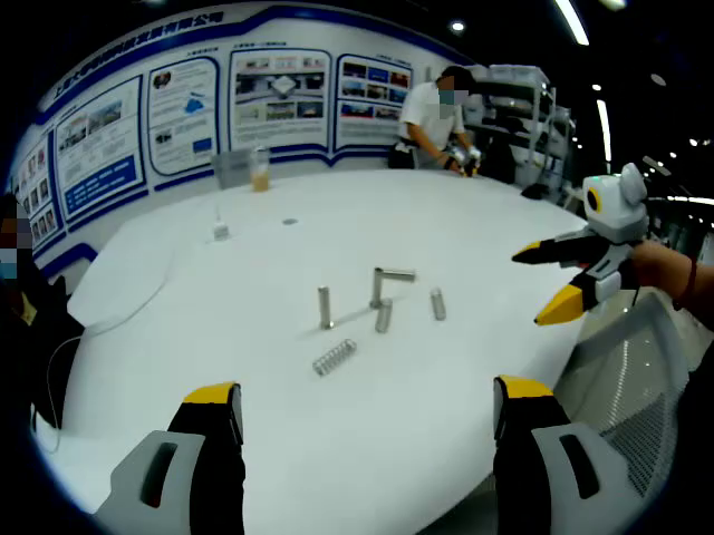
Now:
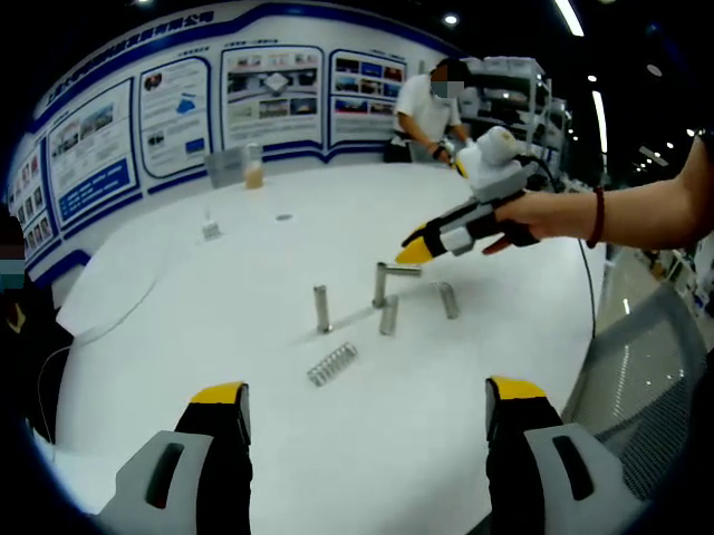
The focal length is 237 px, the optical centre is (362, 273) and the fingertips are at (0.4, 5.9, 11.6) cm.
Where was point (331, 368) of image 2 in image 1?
[333, 361]
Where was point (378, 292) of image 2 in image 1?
[375, 294]
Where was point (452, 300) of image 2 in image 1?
[440, 303]
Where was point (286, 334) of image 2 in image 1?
[292, 330]
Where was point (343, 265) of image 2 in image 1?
[343, 268]
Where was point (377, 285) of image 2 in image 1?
[374, 288]
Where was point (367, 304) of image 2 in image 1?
[365, 305]
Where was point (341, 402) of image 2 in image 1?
[341, 391]
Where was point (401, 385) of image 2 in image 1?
[393, 376]
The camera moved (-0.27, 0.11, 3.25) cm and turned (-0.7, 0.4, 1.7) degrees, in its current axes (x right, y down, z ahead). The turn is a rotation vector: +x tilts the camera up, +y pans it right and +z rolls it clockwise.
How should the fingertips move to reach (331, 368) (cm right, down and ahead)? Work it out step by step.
In image 1: (333, 361)
Lens distortion: small
Corrected for the turn = (333, 361) rotated by (0.7, -0.4, -1.7) degrees = (334, 359)
Disparity in y = 359 − 368 = -9 px, too small to triangulate
Estimated depth ≈ 20.9 cm
Right of the camera ≈ -2.9 cm
Down from the camera ≈ 9.0 cm
Offset = (right, down, depth) − fingertips = (-2.9, 9.0, 20.9) − (0.4, 5.9, 11.6) = (-3.3, 3.1, 9.3) cm
Is that point where the fingertips would close? no
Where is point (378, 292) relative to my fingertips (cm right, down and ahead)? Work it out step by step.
In image 1: (375, 294)
Lens distortion: small
Corrected for the turn = (375, 294) rotated by (0.7, -0.4, -1.7) degrees = (374, 291)
Disparity in x = 374 − 378 = -4 px, too small to triangulate
Estimated depth ≈ 27.3 cm
Right of the camera = (x − centre x) × depth ÷ focal length = (378 − 362) × 27.3 ÷ 237 = 1.8 cm
Down from the camera = (y − centre y) × depth ÷ focal length = (292 − 273) × 27.3 ÷ 237 = 2.2 cm
Offset = (right, down, depth) − fingertips = (1.8, 2.2, 27.3) − (0.4, 5.9, 11.6) = (1.4, -3.7, 15.7) cm
Is that point where the fingertips would close? no
